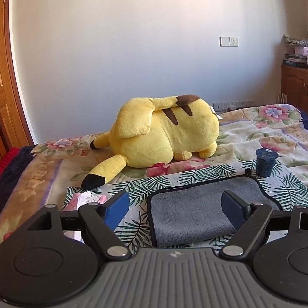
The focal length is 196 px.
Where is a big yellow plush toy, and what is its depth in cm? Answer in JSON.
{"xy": [164, 134], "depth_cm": 64.2}
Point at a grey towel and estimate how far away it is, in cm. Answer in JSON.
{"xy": [201, 208], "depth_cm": 44.0}
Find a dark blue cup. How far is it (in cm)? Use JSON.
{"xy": [265, 162], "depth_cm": 50.6}
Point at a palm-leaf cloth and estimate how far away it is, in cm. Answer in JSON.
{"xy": [295, 189], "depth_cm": 46.8}
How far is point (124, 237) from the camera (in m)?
0.38
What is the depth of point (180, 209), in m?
0.44
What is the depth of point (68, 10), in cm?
112.5
